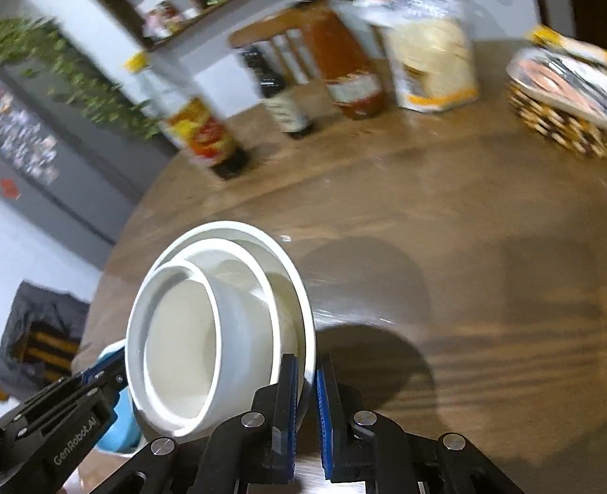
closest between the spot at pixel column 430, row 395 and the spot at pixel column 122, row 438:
the spot at pixel column 430, row 395
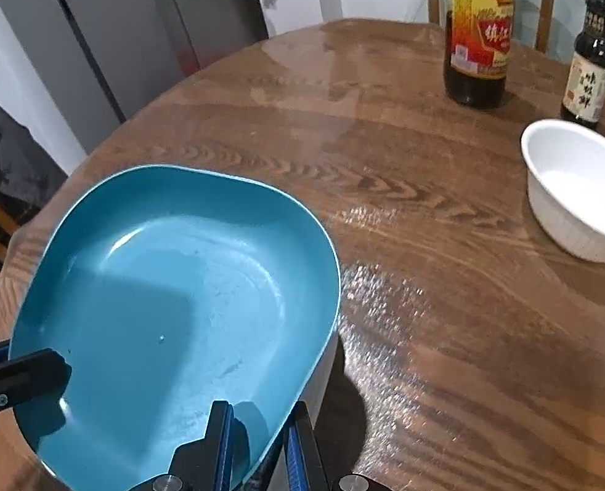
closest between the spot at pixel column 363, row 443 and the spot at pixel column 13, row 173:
the spot at pixel column 363, row 443
